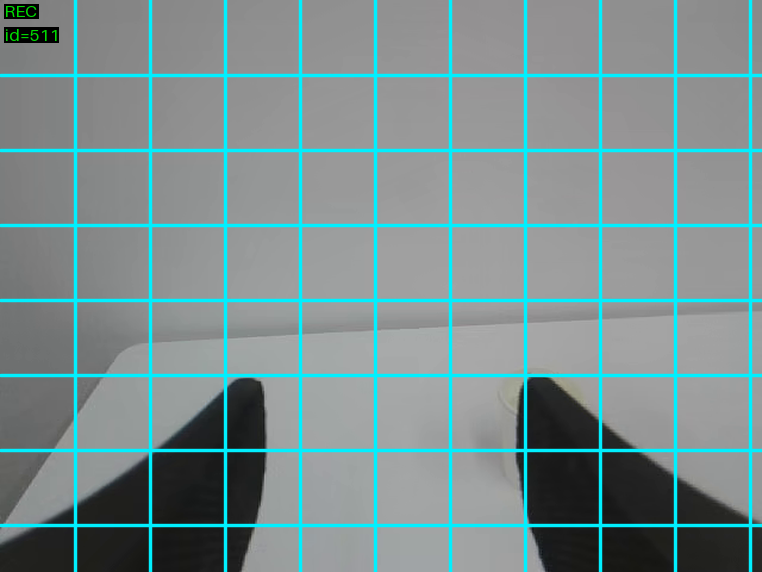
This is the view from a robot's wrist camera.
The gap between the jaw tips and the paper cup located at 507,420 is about 402 mm.
